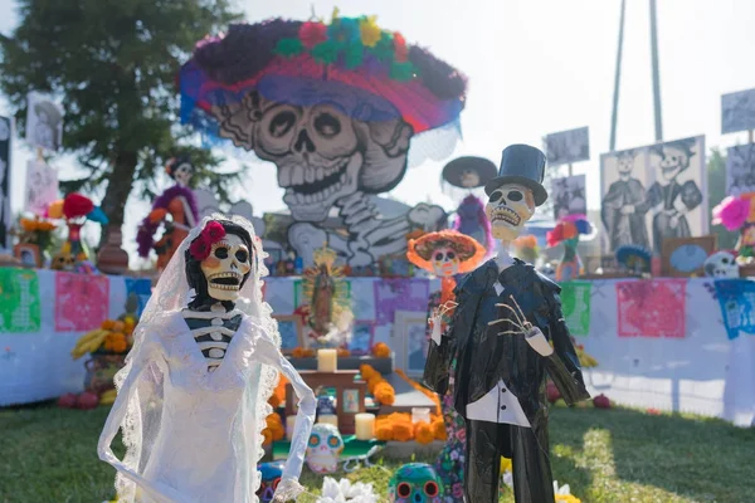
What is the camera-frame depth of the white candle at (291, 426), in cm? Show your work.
Edge pixels: (291, 415), (287, 440)
Physical size parallel to the image plane ≈ 21.1 cm
Size in pixels = √((291 − 287)² + (440 − 415)²) = 25 px
Focal length ≈ 660 px
Distance from the camera = focal length × physical size / size in pixels = 660 × 21.1 / 25 = 557.0 cm
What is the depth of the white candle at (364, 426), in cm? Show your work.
Edge pixels: (364, 412), (364, 440)
Physical size parallel to the image plane ≈ 22.2 cm
Size in pixels = 440 − 412 = 28 px
Distance from the camera = focal length × physical size / size in pixels = 660 × 22.2 / 28 = 523.3 cm
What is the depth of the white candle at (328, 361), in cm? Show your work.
Edge pixels: (327, 348), (327, 372)
Physical size parallel to the image plane ≈ 21.3 cm
Size in pixels = 372 − 348 = 24 px
Distance from the camera = focal length × physical size / size in pixels = 660 × 21.3 / 24 = 585.8 cm
